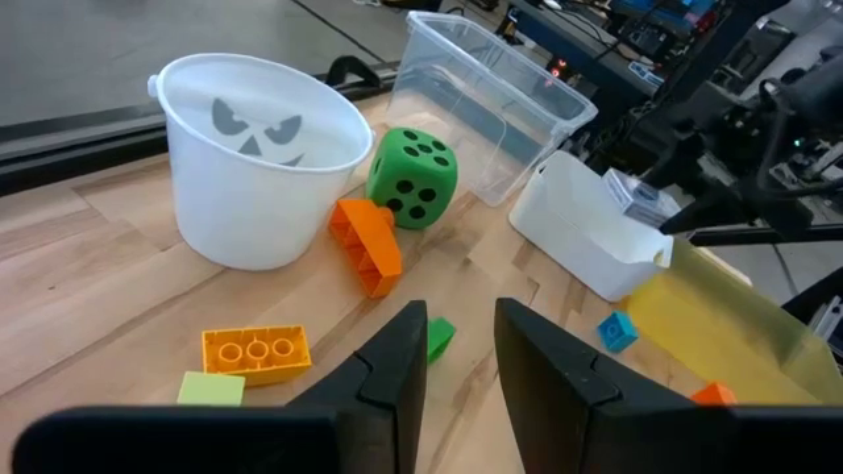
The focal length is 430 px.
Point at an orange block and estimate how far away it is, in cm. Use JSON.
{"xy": [361, 223], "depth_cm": 39.1}
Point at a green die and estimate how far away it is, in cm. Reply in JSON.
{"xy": [411, 184], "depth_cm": 43.0}
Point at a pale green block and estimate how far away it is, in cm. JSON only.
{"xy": [208, 389], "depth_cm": 23.6}
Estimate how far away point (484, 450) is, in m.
0.32
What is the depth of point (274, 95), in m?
0.37
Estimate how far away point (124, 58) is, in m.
2.03
